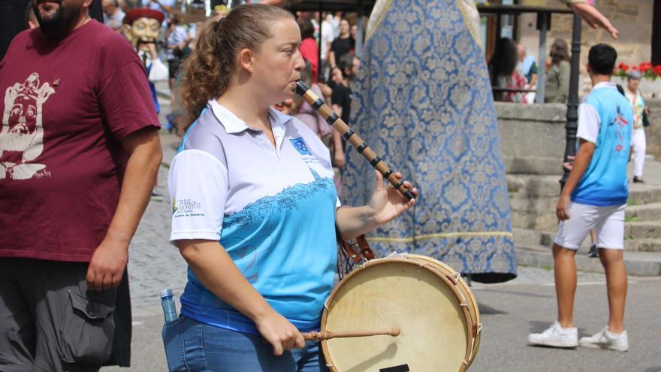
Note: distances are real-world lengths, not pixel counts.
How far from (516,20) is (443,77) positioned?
2046cm

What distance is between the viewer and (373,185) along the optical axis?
13.4 m

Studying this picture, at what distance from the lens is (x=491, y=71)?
22286 millimetres

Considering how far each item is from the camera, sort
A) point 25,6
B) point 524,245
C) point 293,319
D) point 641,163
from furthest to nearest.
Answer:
point 641,163 → point 524,245 → point 25,6 → point 293,319

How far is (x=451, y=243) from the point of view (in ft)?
42.2

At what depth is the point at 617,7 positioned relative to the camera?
3541 centimetres

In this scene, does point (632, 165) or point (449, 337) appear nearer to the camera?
point (449, 337)

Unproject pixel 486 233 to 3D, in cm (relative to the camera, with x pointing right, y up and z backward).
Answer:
(95, -29, -1279)

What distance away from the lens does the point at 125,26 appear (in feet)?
81.1

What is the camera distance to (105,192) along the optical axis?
6.71 metres

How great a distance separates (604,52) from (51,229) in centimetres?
606

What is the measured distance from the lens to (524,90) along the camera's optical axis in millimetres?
21245

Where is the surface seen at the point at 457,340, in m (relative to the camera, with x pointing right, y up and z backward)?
(0.35, -0.42, -5.73)

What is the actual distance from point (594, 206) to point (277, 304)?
6592mm

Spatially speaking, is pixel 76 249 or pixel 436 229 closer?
pixel 76 249

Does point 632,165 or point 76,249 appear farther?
point 632,165

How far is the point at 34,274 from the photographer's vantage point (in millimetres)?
6668

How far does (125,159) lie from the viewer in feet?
22.5

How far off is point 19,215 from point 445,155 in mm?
6478

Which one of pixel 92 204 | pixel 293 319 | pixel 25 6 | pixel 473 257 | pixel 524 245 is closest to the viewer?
pixel 293 319

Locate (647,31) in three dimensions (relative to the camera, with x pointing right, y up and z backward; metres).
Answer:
(5.46, 2.66, -36.02)

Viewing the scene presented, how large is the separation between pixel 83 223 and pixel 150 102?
0.45 meters

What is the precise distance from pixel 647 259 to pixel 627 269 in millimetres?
360
